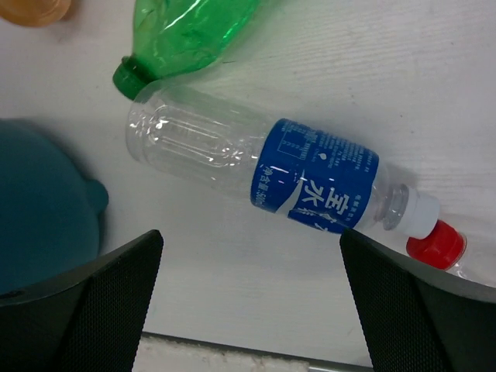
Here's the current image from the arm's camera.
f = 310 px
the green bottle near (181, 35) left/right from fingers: 4.6 centimetres left.
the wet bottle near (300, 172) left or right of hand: Right.
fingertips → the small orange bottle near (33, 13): 23.1 centimetres.
